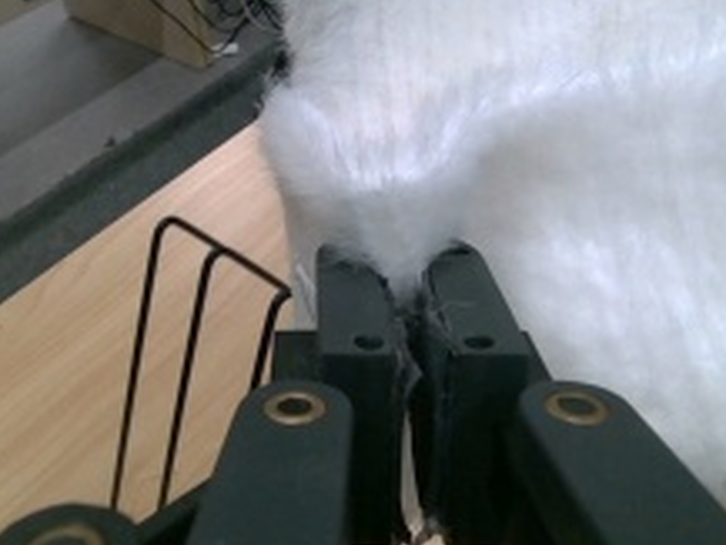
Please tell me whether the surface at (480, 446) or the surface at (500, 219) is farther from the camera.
The surface at (500, 219)

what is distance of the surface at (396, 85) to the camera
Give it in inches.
4 in

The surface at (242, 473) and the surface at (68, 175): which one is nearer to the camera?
The surface at (242, 473)

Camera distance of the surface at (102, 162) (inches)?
60 in

